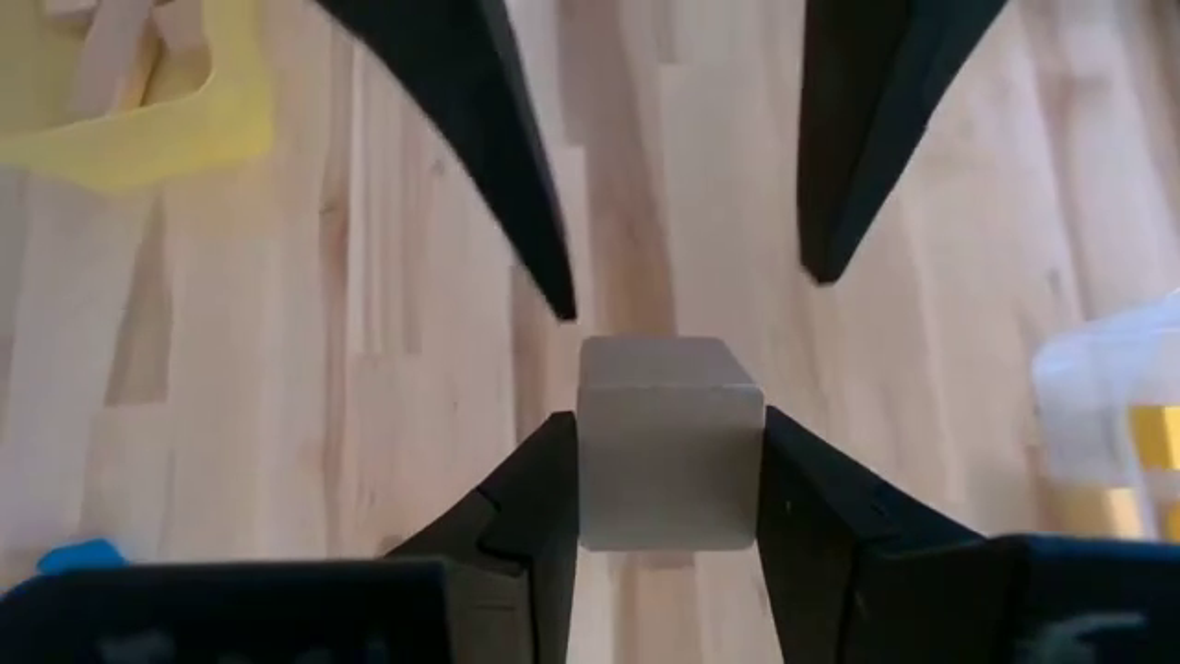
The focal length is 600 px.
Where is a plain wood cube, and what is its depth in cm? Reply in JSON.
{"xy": [670, 395], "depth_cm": 9.7}
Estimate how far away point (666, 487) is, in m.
0.10
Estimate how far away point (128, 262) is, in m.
0.32
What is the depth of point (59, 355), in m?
0.31
